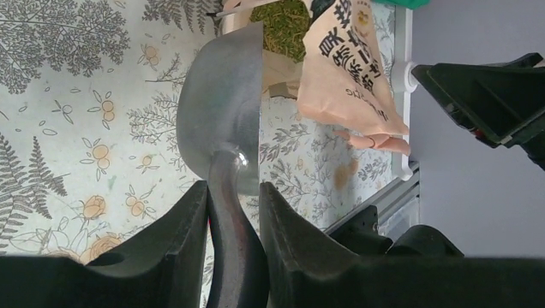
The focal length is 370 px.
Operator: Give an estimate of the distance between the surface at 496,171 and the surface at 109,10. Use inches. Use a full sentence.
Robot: Going straight from the surface at 496,171 to the surface at 109,10 covers 28.4 inches.
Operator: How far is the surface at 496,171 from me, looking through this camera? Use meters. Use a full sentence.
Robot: The camera is separated from the surface at 496,171 by 0.723 meters.
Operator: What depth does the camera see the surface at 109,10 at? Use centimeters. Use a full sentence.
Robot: From the lens, the surface at 109,10 is about 27.3 centimeters away.
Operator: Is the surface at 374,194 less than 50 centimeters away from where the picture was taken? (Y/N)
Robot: N
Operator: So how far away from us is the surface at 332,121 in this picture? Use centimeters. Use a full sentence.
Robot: Seen from the camera, the surface at 332,121 lies at a depth of 29.9 centimeters.
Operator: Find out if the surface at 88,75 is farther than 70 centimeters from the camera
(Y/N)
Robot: N
